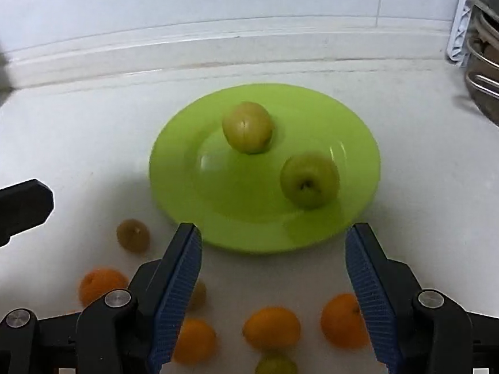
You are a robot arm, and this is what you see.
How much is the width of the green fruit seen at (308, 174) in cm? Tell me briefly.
Close to 4.8 cm.
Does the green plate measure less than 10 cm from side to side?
No.
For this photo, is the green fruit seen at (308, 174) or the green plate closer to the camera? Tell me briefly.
That would be the green fruit.
